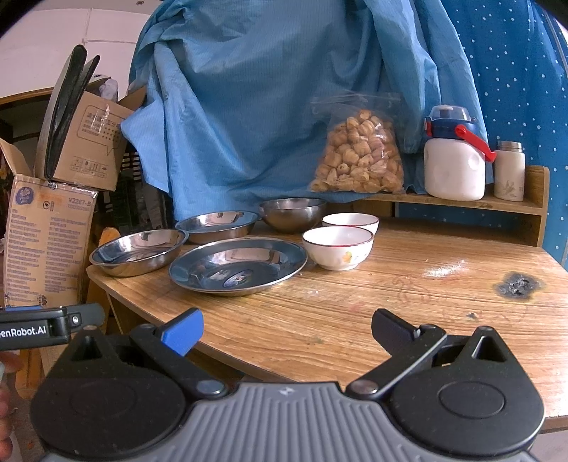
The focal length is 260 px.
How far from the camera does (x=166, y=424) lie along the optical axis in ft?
0.128

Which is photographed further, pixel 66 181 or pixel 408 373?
pixel 66 181

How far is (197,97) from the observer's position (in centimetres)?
49.8

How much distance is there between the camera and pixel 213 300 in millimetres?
253

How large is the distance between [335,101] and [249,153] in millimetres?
218

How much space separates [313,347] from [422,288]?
13.7 cm

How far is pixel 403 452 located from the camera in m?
0.033

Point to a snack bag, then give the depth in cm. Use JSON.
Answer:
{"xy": [358, 156], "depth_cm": 41.2}

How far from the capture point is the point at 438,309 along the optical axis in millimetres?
203

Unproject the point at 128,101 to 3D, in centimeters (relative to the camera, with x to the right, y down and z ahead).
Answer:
(-42.2, -38.3, 52.3)

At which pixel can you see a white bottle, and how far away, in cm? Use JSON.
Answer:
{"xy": [454, 160], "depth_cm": 32.6}

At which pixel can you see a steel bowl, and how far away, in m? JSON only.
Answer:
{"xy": [293, 213], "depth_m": 0.423}

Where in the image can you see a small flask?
(509, 171)

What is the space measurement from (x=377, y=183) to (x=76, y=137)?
0.587 meters

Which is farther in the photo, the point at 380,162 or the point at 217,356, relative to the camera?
the point at 380,162

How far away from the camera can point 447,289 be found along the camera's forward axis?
0.753 ft

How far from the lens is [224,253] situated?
0.341 metres

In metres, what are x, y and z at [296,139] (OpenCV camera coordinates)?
(0.019, -0.235, 0.544)

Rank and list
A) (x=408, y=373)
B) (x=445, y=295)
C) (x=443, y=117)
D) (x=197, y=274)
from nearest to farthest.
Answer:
1. (x=408, y=373)
2. (x=445, y=295)
3. (x=197, y=274)
4. (x=443, y=117)

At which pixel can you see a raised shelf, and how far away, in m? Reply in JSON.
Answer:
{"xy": [461, 203], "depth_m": 0.352}

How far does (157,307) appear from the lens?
237mm

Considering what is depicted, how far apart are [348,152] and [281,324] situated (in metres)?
0.318

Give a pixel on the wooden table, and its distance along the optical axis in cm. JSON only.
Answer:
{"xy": [408, 306], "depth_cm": 21.5}
